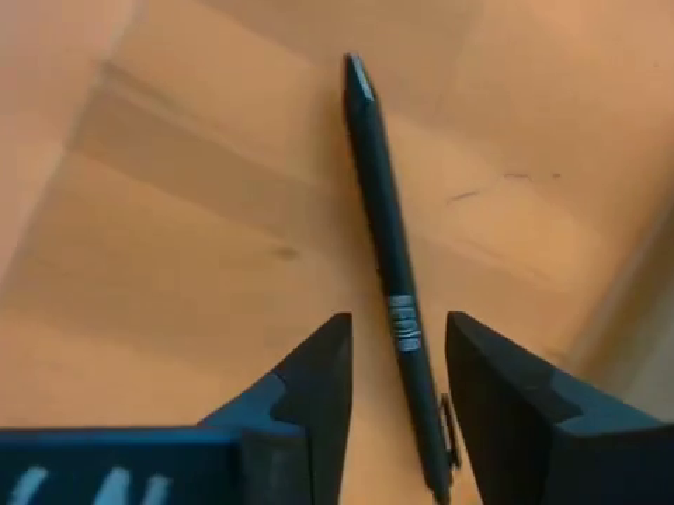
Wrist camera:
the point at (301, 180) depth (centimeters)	12.5
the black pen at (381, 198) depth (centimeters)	12.5
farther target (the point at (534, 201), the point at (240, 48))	point at (534, 201)
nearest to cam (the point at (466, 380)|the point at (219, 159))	point at (466, 380)
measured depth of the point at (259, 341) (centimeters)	13.4
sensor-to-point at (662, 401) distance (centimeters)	13.7
